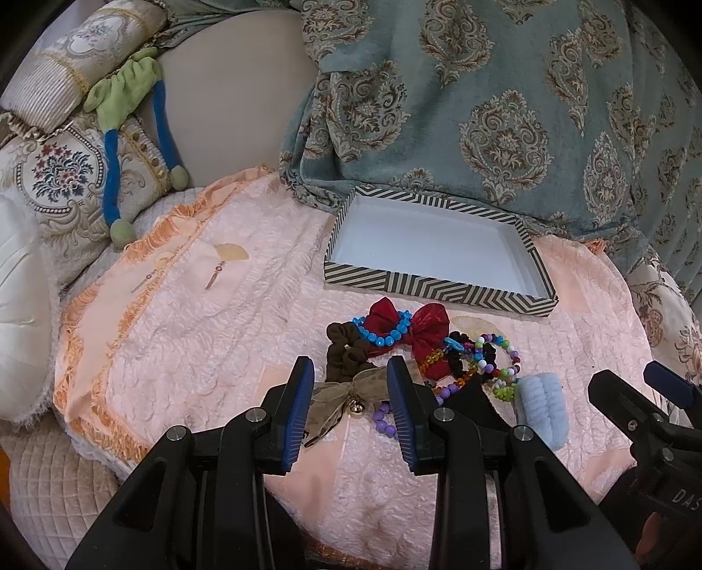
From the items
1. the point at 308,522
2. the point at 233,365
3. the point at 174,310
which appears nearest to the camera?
the point at 308,522

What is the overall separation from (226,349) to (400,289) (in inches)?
8.45

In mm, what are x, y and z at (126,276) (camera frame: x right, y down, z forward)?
(-388, -30, 345)

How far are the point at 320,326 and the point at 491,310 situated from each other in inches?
8.76

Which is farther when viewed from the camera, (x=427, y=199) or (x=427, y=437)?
(x=427, y=199)

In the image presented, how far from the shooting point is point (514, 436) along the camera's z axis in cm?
6.1

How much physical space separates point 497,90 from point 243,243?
1.921 feet

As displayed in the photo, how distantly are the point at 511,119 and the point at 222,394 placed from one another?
0.666 meters

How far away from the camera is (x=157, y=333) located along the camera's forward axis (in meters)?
0.265

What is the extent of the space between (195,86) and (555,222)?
3.111 ft

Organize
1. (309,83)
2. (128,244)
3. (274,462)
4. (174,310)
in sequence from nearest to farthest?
(274,462) → (174,310) → (128,244) → (309,83)

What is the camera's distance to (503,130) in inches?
16.14

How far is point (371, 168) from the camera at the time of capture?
496 millimetres

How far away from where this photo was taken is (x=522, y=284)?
360 mm

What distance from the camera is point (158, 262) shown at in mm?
366

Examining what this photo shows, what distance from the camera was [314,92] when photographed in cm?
42.8

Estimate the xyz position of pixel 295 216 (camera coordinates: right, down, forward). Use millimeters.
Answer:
(-99, -139, 463)

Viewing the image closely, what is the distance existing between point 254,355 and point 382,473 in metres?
0.168

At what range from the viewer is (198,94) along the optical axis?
1.569 ft

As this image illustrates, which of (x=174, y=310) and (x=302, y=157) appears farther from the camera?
(x=302, y=157)

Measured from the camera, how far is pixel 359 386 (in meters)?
0.214

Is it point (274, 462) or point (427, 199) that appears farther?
point (427, 199)

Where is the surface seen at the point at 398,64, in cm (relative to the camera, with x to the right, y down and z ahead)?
(9.5, -46.9, 39.6)
